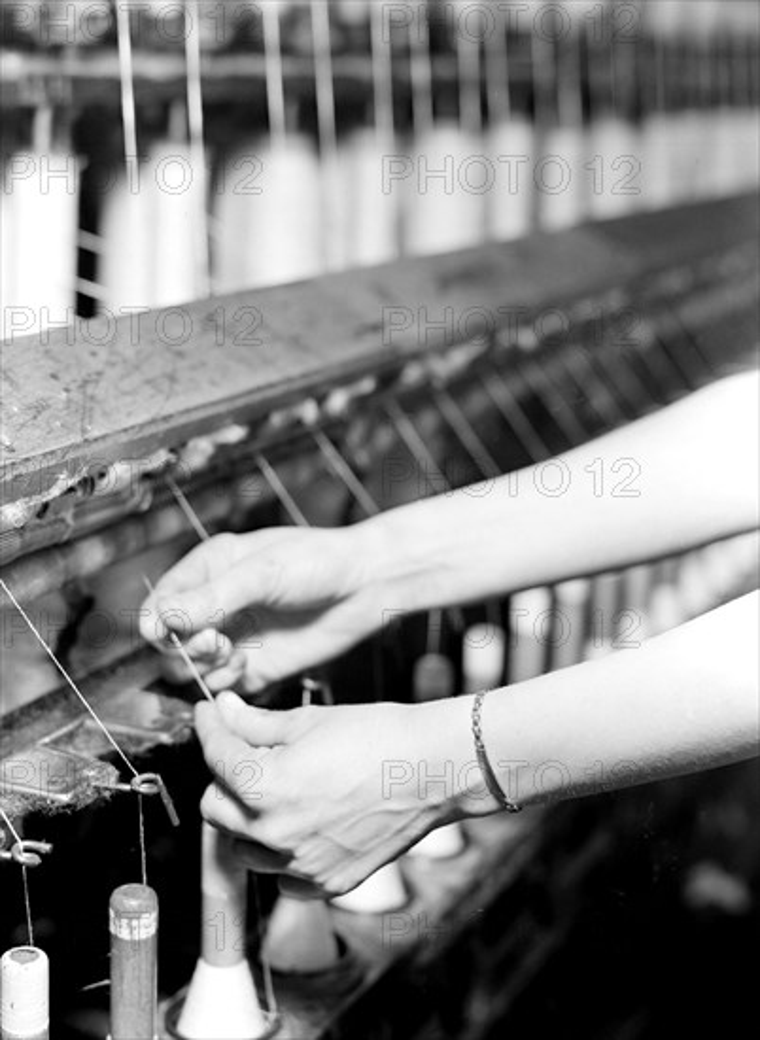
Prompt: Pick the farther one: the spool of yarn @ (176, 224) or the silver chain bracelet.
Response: spool of yarn

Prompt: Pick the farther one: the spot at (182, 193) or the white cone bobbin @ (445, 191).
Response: white cone bobbin @ (445, 191)

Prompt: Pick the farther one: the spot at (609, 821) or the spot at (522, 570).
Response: spot at (609, 821)

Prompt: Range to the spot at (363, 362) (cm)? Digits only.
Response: 159

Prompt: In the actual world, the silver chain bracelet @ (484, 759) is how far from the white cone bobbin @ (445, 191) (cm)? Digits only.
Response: 129

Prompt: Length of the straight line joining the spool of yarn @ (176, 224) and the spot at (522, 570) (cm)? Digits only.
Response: 61

